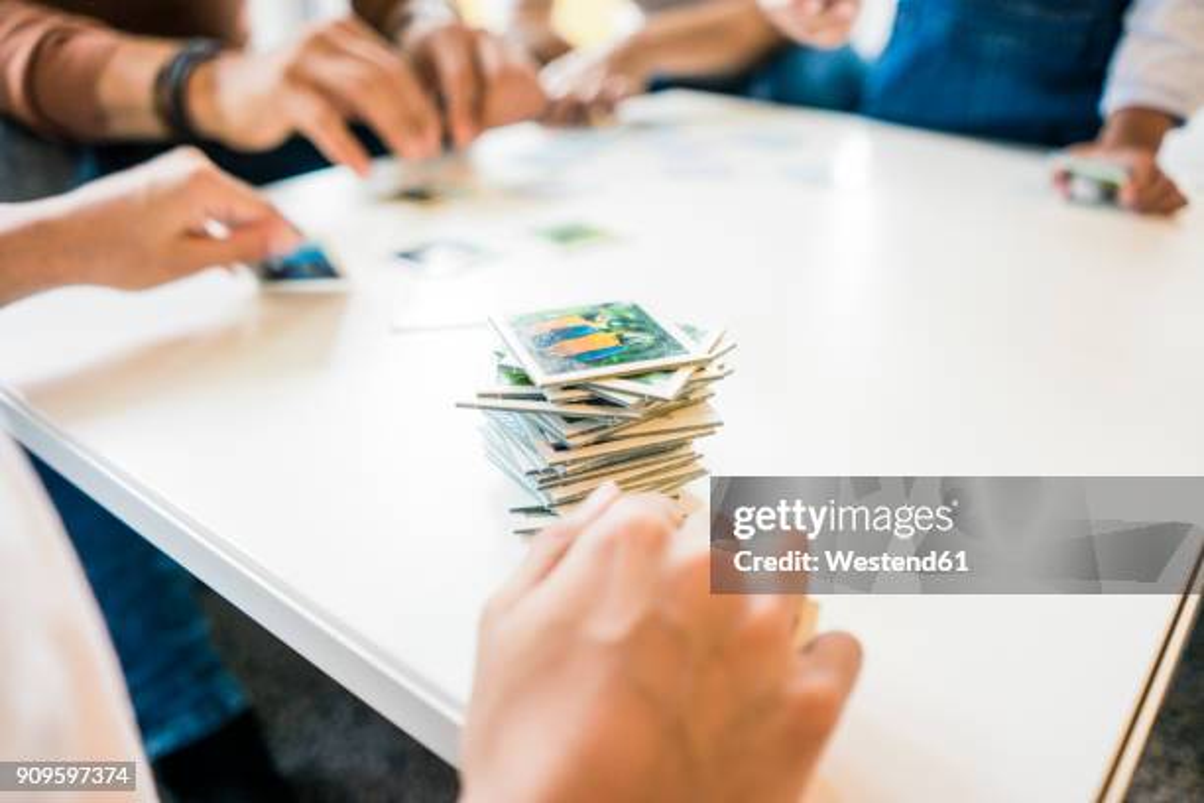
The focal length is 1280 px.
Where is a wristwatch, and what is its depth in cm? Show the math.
Location: (180, 85)
Edge pixels: (168, 130), (195, 40)
Span in the image = √((195 - 168)² + (130 - 40)²) = 94 px
Actual span ≈ 5.5 cm
Depth = focal length · actual span / span in the image = 1280 · 5.5 / 94 = 74.9 cm
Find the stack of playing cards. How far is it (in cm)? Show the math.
Location: (599, 404)
Edge pixels: (486, 437), (724, 365)
Span in the image = √((724 - 486)² + (437 - 365)²) = 249 px
Actual span ≈ 8.9 cm
Depth = focal length · actual span / span in the image = 1280 · 8.9 / 249 = 45.8 cm
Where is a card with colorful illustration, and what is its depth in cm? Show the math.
Location: (595, 343)
Edge pixels: (502, 339), (705, 351)
Span in the image = √((705 - 502)² + (351 - 339)²) = 203 px
Actual span ≈ 7.4 cm
Depth = focal length · actual span / span in the image = 1280 · 7.4 / 203 = 46.7 cm
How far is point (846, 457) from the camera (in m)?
0.50
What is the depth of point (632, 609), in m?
0.37
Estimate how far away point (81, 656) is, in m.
0.34
